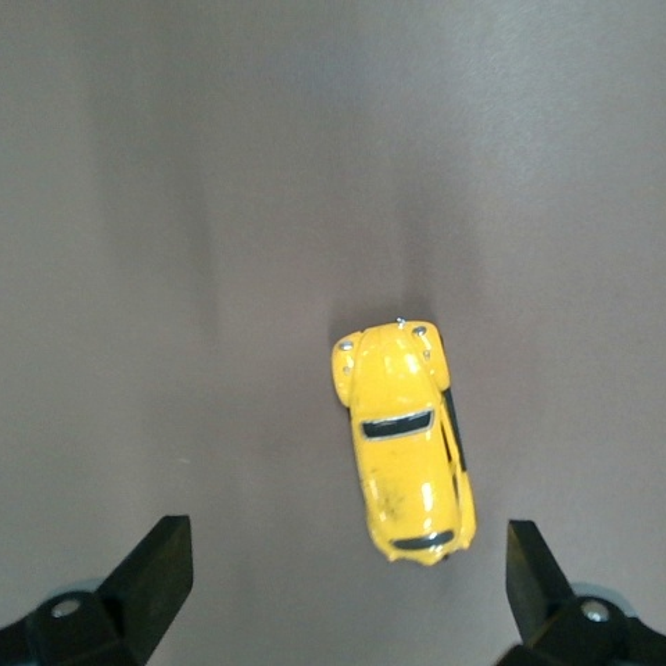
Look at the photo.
[request] How wide does the car @ (405, 439) measure? Don't use digits.
[reply] four centimetres
[request] Report the longest visible dimension of the car @ (405, 439). Don't use digits.
[reply] ten centimetres
